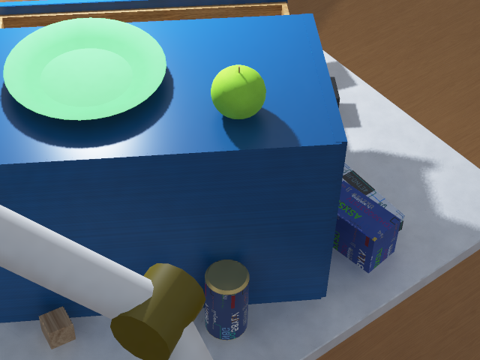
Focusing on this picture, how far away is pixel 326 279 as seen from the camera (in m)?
1.518

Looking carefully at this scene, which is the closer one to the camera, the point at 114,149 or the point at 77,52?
the point at 114,149

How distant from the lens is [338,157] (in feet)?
4.334

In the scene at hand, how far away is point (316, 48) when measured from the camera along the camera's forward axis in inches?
56.99

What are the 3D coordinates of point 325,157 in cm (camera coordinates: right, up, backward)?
(11.7, 3.1, -131.8)

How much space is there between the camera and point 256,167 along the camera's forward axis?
51.89 inches

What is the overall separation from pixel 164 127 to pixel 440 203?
605 millimetres

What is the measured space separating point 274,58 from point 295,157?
192 mm

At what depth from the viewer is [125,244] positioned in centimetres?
140.1

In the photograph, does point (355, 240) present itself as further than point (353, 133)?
No

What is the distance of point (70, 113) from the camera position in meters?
1.313

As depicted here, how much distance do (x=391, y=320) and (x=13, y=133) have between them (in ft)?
4.471

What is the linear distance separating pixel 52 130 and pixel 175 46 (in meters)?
0.248

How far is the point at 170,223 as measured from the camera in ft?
4.525

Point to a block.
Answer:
(57, 327)

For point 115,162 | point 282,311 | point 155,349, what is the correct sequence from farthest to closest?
point 282,311 → point 115,162 → point 155,349

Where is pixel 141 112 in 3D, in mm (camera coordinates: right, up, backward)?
(-136, 93, -1339)

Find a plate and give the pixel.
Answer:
(85,68)

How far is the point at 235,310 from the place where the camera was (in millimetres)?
1434
